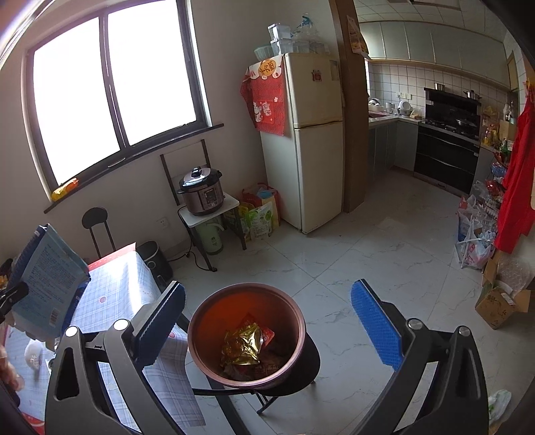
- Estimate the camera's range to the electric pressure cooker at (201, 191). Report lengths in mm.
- 1212 mm
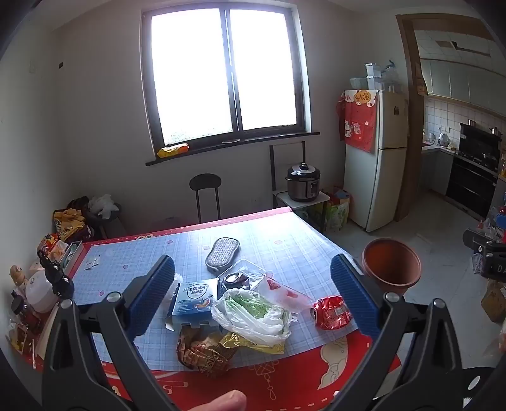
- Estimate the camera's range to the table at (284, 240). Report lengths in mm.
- 710 mm
